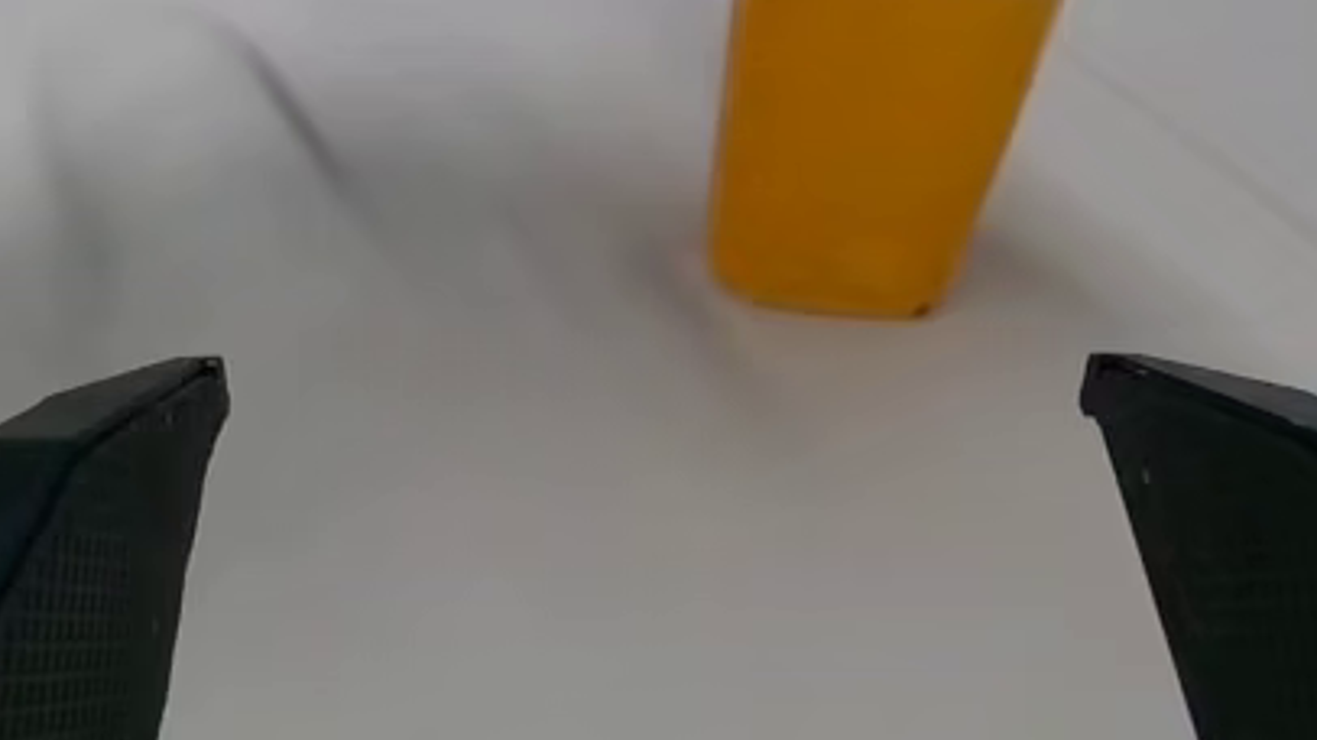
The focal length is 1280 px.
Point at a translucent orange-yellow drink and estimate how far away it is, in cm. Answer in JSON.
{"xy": [887, 50], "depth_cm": 23.6}
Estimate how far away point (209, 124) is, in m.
0.348
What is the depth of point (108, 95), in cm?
36.0
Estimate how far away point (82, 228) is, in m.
0.316
